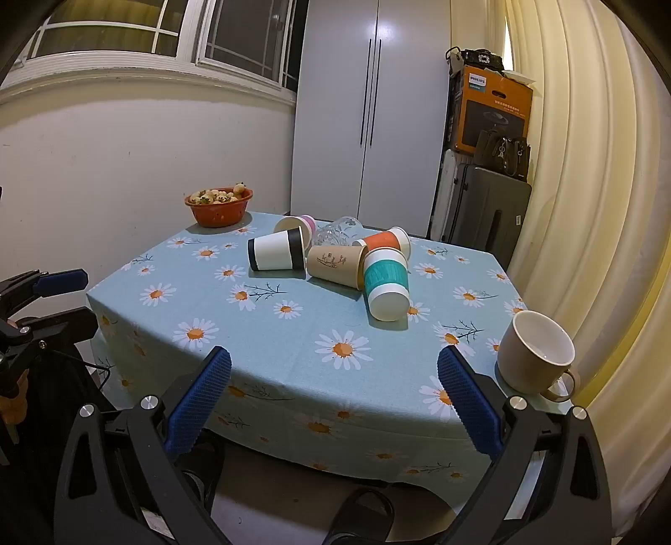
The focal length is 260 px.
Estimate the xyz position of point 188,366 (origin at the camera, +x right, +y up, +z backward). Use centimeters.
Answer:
(-18.0, -11.0, -27.5)

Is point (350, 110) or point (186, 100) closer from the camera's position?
point (186, 100)

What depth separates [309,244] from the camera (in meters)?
0.480

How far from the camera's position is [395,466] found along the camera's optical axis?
0.279 m

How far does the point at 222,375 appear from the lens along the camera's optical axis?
0.098 m

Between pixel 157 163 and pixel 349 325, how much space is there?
83.2 cm

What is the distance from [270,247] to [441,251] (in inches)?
15.63

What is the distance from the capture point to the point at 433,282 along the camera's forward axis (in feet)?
1.461

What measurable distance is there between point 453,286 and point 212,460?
0.645 meters

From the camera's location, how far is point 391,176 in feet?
5.190

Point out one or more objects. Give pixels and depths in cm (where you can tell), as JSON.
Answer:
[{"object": "brown kraft cup", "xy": [335, 263], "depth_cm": 38.2}, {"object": "teal-and-white cup", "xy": [386, 285], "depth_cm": 32.3}, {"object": "orange cup", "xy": [384, 241]}, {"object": "pink cup", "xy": [295, 224]}, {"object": "black-and-white cup", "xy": [276, 253], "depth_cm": 40.6}, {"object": "beige mug", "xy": [535, 352]}]

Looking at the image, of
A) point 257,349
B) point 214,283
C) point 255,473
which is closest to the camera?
point 257,349

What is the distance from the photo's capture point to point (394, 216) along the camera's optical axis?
5.632ft

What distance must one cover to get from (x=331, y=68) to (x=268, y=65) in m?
0.434

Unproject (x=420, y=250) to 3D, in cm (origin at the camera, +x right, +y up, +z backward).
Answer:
(20.5, 6.6, -56.9)

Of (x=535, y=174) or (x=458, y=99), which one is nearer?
(x=535, y=174)

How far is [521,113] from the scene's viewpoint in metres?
0.900

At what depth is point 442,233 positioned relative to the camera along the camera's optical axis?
145.3cm
